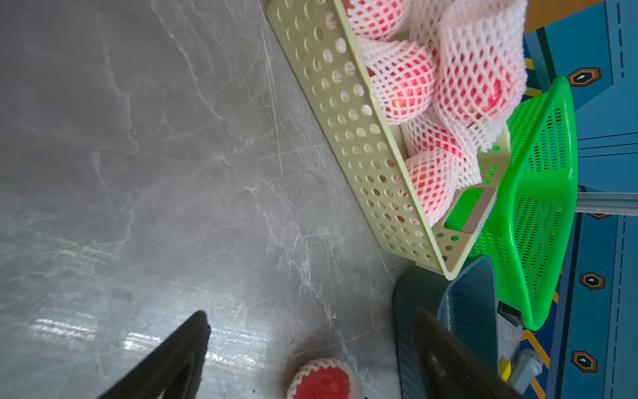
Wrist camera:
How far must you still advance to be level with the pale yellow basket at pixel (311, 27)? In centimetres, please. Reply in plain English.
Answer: In the gripper's forward direction, the gap from the tips to the pale yellow basket measures 13.3 centimeters.
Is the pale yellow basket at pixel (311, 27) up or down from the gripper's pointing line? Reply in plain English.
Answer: To aim directly at the pale yellow basket at pixel (311, 27), the end effector must shift, in its own frame, up.
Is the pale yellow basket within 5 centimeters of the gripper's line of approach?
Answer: no
